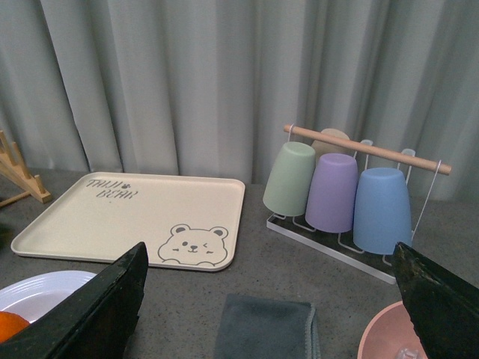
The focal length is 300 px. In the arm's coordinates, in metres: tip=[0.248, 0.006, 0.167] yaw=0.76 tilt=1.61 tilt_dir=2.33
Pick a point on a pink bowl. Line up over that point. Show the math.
Pink bowl: at (379, 338)
Going straight down, the gripper lands: below the picture
Offset right in the picture ~ 0.127 m
Offset up in the picture ~ 0.110 m
Picture right, in the arm's axes = (cos(yaw), sin(yaw)) = (cos(0.76), sin(0.76)) = (0.725, 0.689)
Picture up, in the arm's axes = (-sin(yaw), cos(yaw)) = (-0.689, 0.725)
Move = offset right * picture right + offset up * picture up = 0.127 * (0.725, 0.689) + 0.110 * (-0.689, 0.725) = (0.016, 0.167) m
Target = tip + move = (0.248, 0.006) + (0.016, 0.167) = (0.264, 0.173) m
Length of the move = sqrt(0.016**2 + 0.167**2) = 0.168 m
Lined up before the move (within 0.02 m)? 0.168 >= 0.02, so no
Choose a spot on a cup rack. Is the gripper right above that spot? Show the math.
Cup rack: at (338, 246)
Going straight down, the gripper lands: below the picture
Offset right in the picture ~ 0.149 m
Offset up in the picture ~ 0.307 m
Picture right, in the arm's axes = (cos(yaw), sin(yaw)) = (cos(0.76), sin(0.76)) = (0.725, 0.689)
Picture up, in the arm's axes = (-sin(yaw), cos(yaw)) = (-0.689, 0.725)
Move = offset right * picture right + offset up * picture up = 0.149 * (0.725, 0.689) + 0.307 * (-0.689, 0.725) = (-0.103, 0.325) m
Target = tip + move = (0.248, 0.006) + (-0.103, 0.325) = (0.145, 0.331) m
Length of the move = sqrt((-0.103)**2 + 0.325**2) = 0.341 m
Lined up (within 0.02 m)? 0.341 >= 0.02, so no
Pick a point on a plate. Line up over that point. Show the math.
Plate: at (32, 297)
Going straight down, the gripper lands: below the picture
Offset right in the picture ~ -0.292 m
Offset up in the picture ~ 0.201 m
Picture right, in the arm's axes = (cos(yaw), sin(yaw)) = (cos(0.76), sin(0.76)) = (0.725, 0.689)
Picture up, in the arm's axes = (-sin(yaw), cos(yaw)) = (-0.689, 0.725)
Move = offset right * picture right + offset up * picture up = -0.292 * (0.725, 0.689) + 0.201 * (-0.689, 0.725) = (-0.350, -0.055) m
Target = tip + move = (0.248, 0.006) + (-0.350, -0.055) = (-0.102, -0.049) m
Length of the move = sqrt((-0.350)**2 + (-0.055)**2) = 0.354 m
Lined up before the move (within 0.02 m)? 0.354 >= 0.02, so no
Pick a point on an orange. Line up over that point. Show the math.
Orange: at (12, 323)
Going straight down, the gripper lands: below the picture
Offset right in the picture ~ -0.262 m
Offset up in the picture ~ 0.136 m
Picture right, in the arm's axes = (cos(yaw), sin(yaw)) = (cos(0.76), sin(0.76)) = (0.725, 0.689)
Picture up, in the arm's axes = (-sin(yaw), cos(yaw)) = (-0.689, 0.725)
Move = offset right * picture right + offset up * picture up = -0.262 * (0.725, 0.689) + 0.136 * (-0.689, 0.725) = (-0.284, -0.082) m
Target = tip + move = (0.248, 0.006) + (-0.284, -0.082) = (-0.036, -0.076) m
Length of the move = sqrt((-0.284)**2 + (-0.082)**2) = 0.296 m
Lined up before the move (within 0.02 m)? 0.296 >= 0.02, so no
